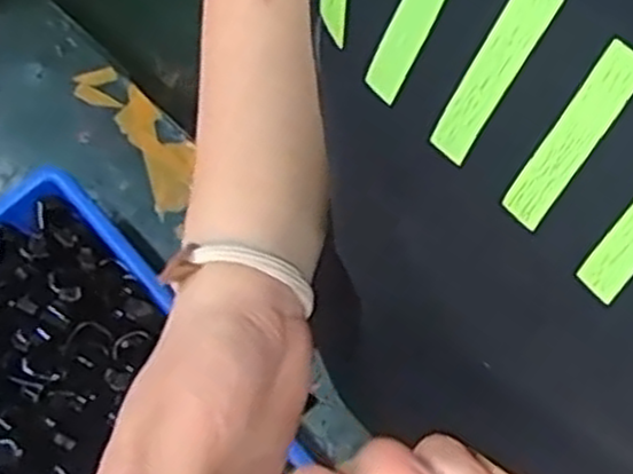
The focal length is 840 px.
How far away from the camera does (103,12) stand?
1629mm

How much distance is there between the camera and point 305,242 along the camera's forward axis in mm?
352

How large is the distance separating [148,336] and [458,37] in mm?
395

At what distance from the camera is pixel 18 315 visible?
598 millimetres

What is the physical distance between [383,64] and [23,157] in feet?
1.757

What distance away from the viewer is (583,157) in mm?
202

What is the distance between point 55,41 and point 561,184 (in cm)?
62.1

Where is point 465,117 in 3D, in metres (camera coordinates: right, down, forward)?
(0.039, -0.031, 0.215)

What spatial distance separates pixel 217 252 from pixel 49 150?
1.362 ft

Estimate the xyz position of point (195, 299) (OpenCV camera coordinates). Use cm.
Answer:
(-4.5, 2.4, 32.5)

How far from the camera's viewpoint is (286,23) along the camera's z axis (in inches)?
14.13

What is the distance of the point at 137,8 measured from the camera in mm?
1635

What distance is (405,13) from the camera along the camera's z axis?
0.709 ft

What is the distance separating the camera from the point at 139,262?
577mm

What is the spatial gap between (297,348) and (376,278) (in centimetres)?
5.6

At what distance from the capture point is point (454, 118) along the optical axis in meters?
0.217

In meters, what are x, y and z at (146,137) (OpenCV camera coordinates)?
(-0.137, -0.081, 0.696)
